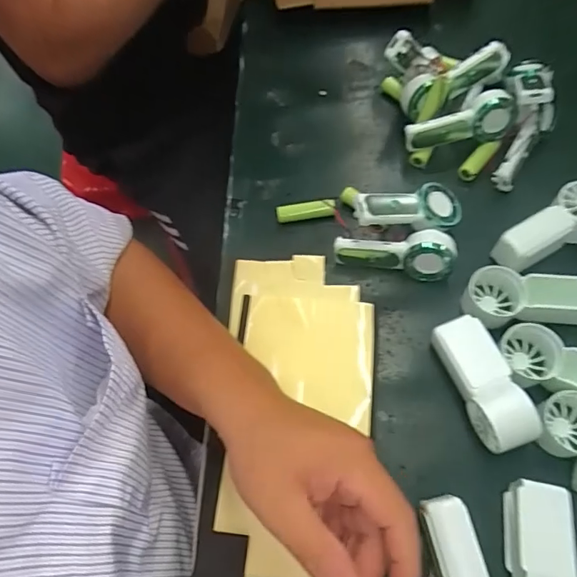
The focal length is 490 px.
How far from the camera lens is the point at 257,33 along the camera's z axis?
557 mm

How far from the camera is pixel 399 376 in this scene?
0.367 metres

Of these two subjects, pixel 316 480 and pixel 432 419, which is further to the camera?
pixel 432 419

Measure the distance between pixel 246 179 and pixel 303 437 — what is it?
0.270 m

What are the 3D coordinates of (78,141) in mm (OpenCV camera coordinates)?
(-313, -219, 726)

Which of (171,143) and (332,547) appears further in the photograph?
(171,143)

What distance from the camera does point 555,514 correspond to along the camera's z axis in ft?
0.985

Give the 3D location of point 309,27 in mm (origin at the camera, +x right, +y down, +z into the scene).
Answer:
(23, -280, 522)

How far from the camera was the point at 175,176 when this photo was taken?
2.299 ft

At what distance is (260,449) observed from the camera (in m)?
0.279

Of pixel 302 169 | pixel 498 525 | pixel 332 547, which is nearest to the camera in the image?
pixel 332 547

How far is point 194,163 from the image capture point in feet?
2.223

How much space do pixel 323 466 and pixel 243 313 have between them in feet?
0.553

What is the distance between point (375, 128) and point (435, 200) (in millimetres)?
115

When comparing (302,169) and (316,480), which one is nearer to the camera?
(316,480)

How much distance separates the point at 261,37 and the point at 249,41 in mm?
14

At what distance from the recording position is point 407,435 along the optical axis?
35.2 cm

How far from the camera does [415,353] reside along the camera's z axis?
37.2 cm

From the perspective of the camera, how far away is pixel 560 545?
293 millimetres

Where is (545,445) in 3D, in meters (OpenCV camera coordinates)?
(0.176, 0.107, 0.333)

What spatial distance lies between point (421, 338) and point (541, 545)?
0.495 ft

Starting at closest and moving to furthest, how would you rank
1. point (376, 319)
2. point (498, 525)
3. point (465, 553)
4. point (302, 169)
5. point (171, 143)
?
1. point (465, 553)
2. point (498, 525)
3. point (376, 319)
4. point (302, 169)
5. point (171, 143)

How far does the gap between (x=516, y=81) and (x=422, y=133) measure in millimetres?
104
